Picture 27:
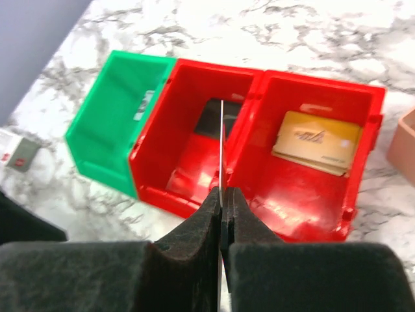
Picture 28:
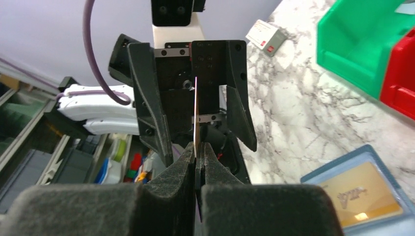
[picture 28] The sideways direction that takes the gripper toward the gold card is right.
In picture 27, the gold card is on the right.
